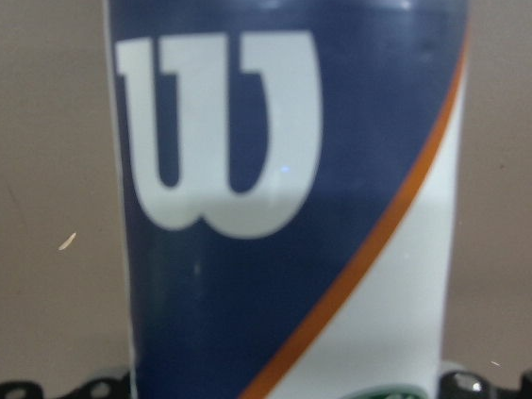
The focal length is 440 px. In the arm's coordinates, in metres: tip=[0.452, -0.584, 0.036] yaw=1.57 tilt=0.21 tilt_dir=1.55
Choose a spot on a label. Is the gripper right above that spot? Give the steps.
Label: at (287, 182)
Where the gripper would land: (264, 331)
Error right in the picture ~ 0.019 m
Error up in the picture ~ 0.051 m
Picture right, in the arm's axes = (cos(yaw), sin(yaw)) = (cos(1.57), sin(1.57)) = (0.001, 1.000)
Picture up, in the arm's axes = (-sin(yaw), cos(yaw)) = (-1.000, 0.001)
Move = error right * picture right + error up * picture up = 0.019 * (0.001, 1.000) + 0.051 * (-1.000, 0.001) = (-0.051, 0.019) m
Goal = tip + move = (0.452, -0.584) + (-0.051, 0.019) = (0.401, -0.565) m
Distance to move = sqrt((-0.051)**2 + 0.019**2) = 0.054 m
Lined up (within 0.02 m)? 0.054 >= 0.02, so no
